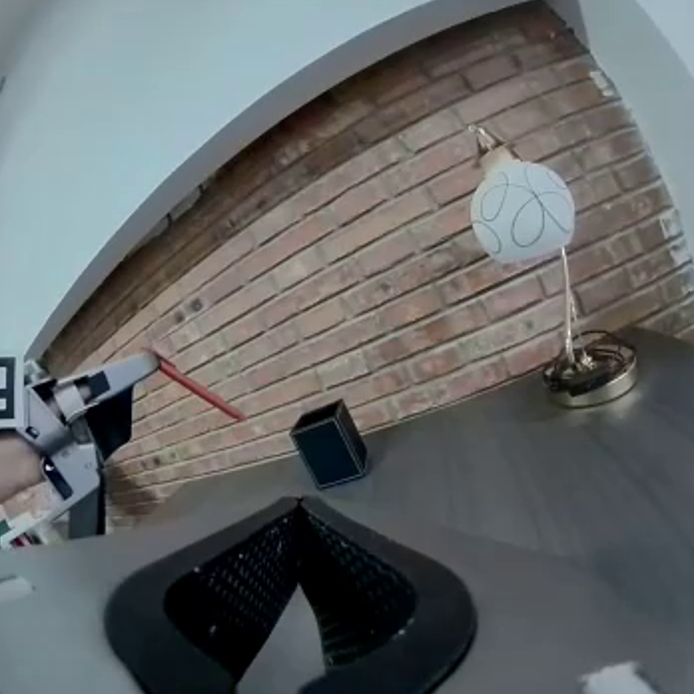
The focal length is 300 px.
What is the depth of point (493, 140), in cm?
30.1
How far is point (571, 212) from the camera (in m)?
0.261
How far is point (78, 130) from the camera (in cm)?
60.9
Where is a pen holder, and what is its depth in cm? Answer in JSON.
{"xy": [330, 443], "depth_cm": 47.3}
